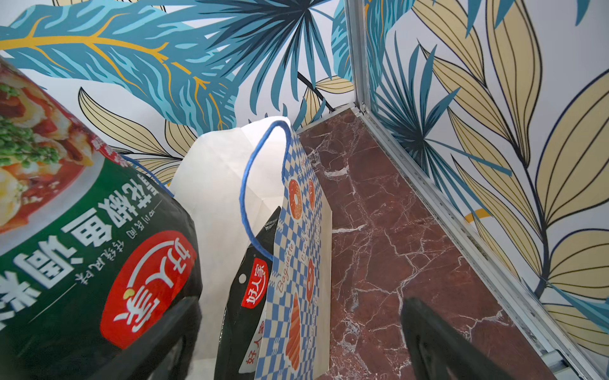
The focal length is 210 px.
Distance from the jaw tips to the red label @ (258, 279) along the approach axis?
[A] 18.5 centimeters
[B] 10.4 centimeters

B

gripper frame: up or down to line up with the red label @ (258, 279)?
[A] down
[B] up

A

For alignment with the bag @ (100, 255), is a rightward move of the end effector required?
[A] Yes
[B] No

B

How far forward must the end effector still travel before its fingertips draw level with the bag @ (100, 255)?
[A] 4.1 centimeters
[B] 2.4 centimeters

A

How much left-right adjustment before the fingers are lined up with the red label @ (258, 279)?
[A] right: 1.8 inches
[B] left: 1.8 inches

B

